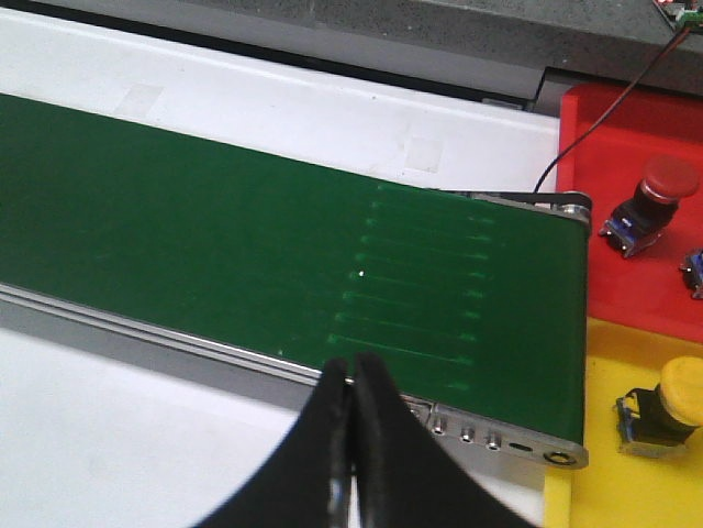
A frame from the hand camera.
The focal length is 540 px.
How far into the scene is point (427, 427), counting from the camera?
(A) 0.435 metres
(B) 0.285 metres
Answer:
(B) 0.285 metres
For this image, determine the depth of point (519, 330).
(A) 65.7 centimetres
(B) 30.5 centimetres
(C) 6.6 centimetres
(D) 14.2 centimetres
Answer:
(B) 30.5 centimetres
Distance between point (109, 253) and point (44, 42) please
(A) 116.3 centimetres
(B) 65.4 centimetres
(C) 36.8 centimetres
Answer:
(C) 36.8 centimetres
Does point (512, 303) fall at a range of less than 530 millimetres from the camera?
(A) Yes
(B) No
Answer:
(A) Yes
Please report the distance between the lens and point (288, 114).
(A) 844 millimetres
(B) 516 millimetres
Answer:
(B) 516 millimetres
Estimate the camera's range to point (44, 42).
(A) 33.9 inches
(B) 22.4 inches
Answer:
(B) 22.4 inches
